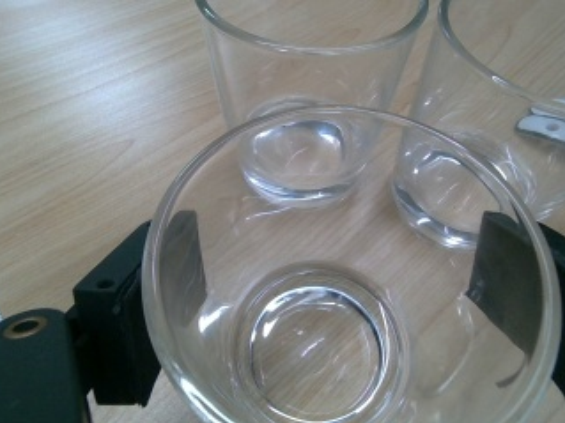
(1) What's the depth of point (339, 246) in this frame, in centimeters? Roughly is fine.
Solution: 16 centimeters, roughly.
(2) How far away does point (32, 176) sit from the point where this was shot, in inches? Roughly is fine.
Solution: I'd estimate 7 inches.
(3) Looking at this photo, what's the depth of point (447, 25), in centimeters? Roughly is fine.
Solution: It's 11 centimeters away.
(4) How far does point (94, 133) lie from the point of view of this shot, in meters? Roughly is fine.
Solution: Roughly 0.20 meters from the viewpoint.
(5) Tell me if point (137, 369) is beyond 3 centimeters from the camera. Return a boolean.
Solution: true
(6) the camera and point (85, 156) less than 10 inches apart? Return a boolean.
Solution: true
